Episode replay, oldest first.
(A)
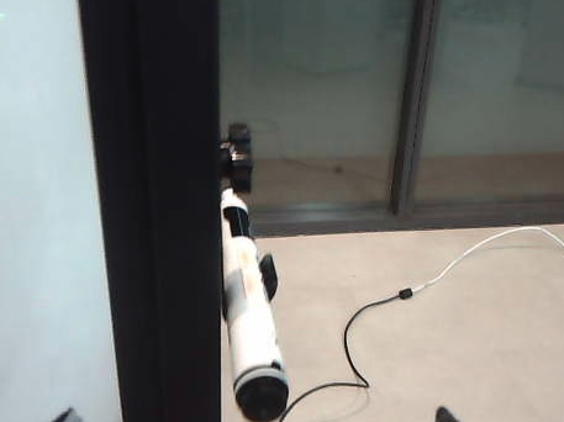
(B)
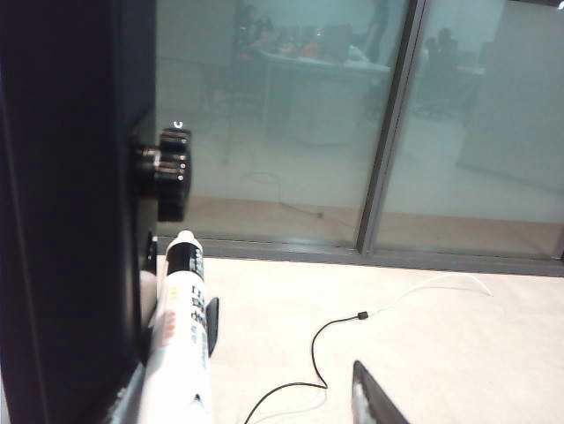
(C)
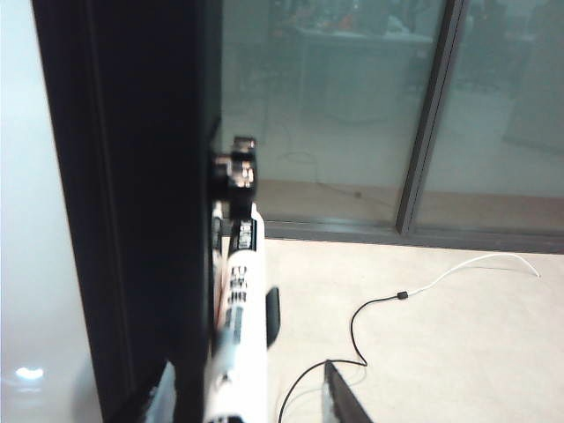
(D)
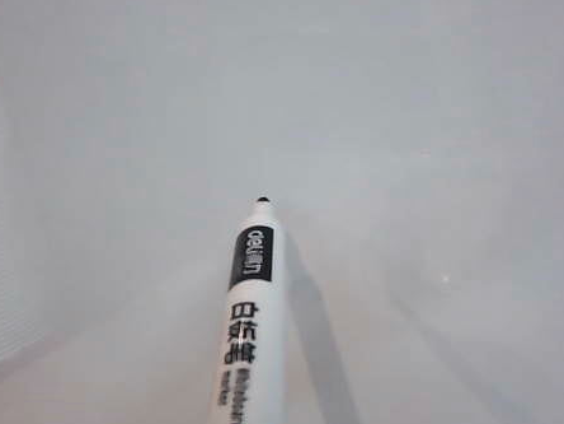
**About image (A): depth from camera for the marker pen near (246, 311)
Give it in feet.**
0.6 feet.

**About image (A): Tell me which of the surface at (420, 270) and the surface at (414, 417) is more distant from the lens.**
The surface at (420, 270).

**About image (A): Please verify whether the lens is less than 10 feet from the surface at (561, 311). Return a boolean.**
True

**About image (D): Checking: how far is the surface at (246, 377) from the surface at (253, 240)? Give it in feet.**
0.2 feet.

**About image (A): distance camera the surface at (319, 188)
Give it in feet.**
6.2 feet.

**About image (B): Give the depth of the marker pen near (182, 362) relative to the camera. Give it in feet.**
0.3 feet.

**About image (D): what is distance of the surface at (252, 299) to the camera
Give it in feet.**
0.4 feet.

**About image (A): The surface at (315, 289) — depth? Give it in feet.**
5.4 feet.

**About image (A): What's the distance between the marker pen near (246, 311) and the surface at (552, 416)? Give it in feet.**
4.2 feet.

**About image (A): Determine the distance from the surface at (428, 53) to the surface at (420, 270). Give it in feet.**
2.2 feet.

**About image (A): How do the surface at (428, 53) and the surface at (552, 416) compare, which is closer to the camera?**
The surface at (552, 416).

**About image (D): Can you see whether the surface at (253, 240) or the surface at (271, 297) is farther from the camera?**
The surface at (253, 240).

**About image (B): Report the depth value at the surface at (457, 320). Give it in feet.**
5.1 feet.

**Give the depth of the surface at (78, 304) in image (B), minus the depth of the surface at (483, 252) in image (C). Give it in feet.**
-5.7 feet.

